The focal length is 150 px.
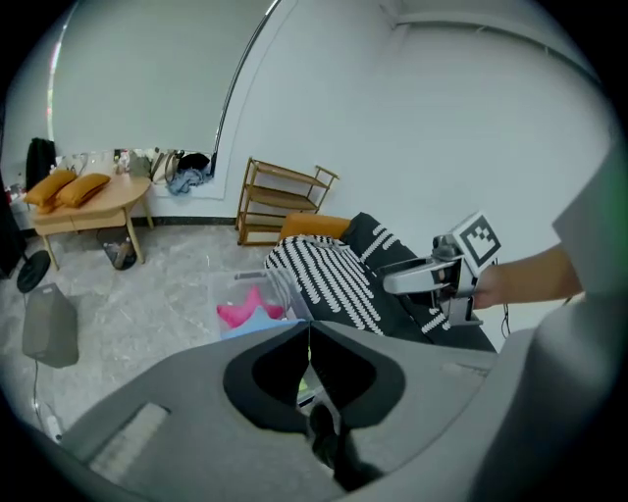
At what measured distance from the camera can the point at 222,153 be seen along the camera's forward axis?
934 mm

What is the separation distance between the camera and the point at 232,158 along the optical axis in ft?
3.27

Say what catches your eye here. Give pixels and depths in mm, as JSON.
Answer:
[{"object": "wooden shelf", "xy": [286, 195], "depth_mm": 1363}]

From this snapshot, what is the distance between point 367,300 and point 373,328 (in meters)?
0.17

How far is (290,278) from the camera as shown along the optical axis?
832mm

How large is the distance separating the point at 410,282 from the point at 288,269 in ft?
2.43

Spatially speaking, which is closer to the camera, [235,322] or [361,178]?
[235,322]

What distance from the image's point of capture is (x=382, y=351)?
6.1 cm

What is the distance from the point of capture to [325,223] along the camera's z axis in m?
1.01

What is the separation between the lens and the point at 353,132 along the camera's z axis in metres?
1.19

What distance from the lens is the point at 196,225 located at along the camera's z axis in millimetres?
1194

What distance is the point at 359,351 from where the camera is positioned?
0.207 feet

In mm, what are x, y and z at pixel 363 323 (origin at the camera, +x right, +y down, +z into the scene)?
(254, 357, 649)

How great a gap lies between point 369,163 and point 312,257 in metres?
0.97

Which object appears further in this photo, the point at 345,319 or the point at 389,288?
the point at 345,319

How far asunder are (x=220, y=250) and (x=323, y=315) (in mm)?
973

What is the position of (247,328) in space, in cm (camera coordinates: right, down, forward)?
(-24.1, 30.7, 50.4)

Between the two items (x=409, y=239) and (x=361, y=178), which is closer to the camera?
(x=409, y=239)
